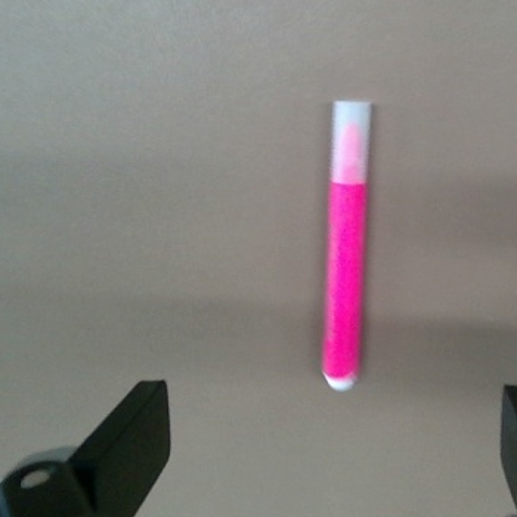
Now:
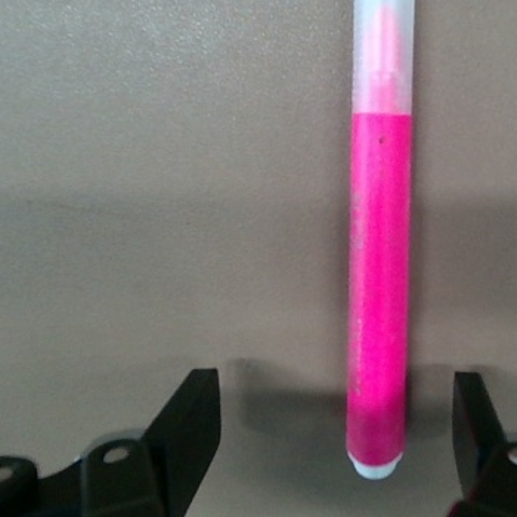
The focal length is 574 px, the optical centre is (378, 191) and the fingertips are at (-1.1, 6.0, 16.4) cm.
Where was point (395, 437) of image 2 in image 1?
[354, 364]
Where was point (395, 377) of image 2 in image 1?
[351, 329]
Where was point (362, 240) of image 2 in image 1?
[335, 254]
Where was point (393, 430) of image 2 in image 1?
[353, 360]
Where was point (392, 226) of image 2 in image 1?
[353, 248]
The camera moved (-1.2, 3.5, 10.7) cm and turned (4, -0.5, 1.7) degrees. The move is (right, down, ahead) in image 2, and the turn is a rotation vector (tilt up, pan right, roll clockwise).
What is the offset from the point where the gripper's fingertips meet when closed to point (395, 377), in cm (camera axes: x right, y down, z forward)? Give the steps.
In image 1: (351, 329)
Lens distortion: small
With the camera's turn undone = (351, 329) rotated by (-4, 0.5, -1.7) degrees = (360, 373)
Disparity in x = 360 - 395 = -35 px
Pixels from centre = 360 - 378 = -18 px
Depth = (focal length * move right - pixels from centre * move ahead) / disparity = (574 * (-1.2) - (-18) * 10.7) / (-35) = (-688.8 - (-192.6)) / (-35) = -496.2 / (-35) = 14.2 cm
Right of the camera = (x - centre x) * depth / focal length = (395 - 378) * 14.2 / 574 = 0.4 cm
Down from the camera = (y - centre y) * depth / focal length = (377 - 191) * 14.2 / 574 = 4.6 cm
Offset = (right, down, depth) - fingertips = (0.4, 4.6, 14.2) - (-1.1, 6.0, 16.4) = (1.5, -1.4, -2.2) cm
If I closed now, would that point be between the fingertips? maybe
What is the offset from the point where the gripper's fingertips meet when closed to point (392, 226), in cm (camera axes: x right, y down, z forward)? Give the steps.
In image 1: (353, 248)
Lens distortion: small
With the camera's turn undone = (353, 248) rotated by (-4, 0.5, -1.7) degrees = (360, 289)
Disparity in y = 289 - 226 = 63 px
Pixels from centre = 289 - 191 = 98 px
Depth = (focal length * move down - pixels from centre * move ahead) / disparity = (574 * 3.5 - 98 * 10.7) / 63 = (2009 - 1048.6) / 63 = 960.4 / 63 = 15.2 cm
Right of the camera = (x - centre x) * depth / focal length = (392 - 378) * 15.2 / 574 = 0.4 cm
Down from the camera = (y - centre y) * depth / focal length = (226 - 191) * 15.2 / 574 = 0.9 cm
Offset = (right, down, depth) - fingertips = (0.4, 0.9, 15.2) - (-1.1, 6.0, 16.4) = (1.5, -5.1, -1.2) cm
If I closed now, would that point be between the fingertips? no
